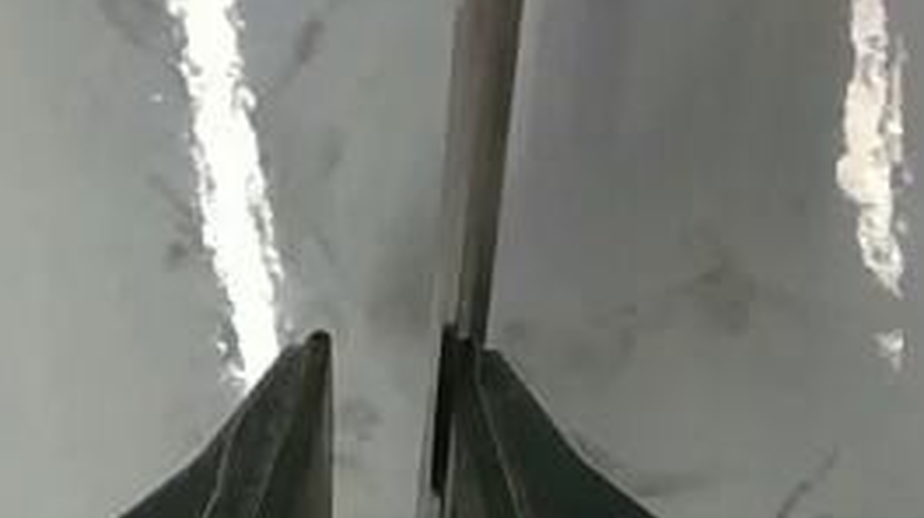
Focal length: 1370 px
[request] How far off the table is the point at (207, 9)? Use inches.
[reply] 0.0
